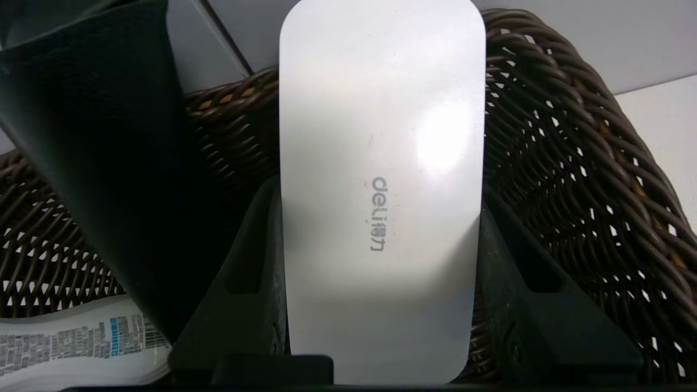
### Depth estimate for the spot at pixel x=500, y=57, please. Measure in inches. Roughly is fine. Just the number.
6

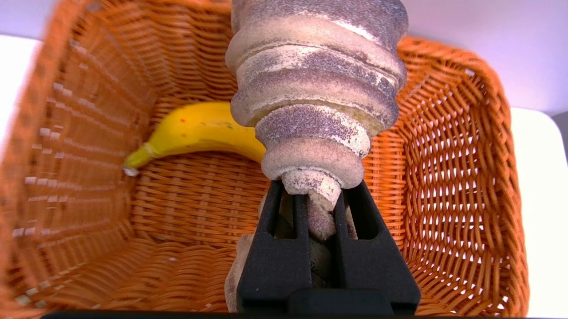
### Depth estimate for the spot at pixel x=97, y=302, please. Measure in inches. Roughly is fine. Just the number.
6

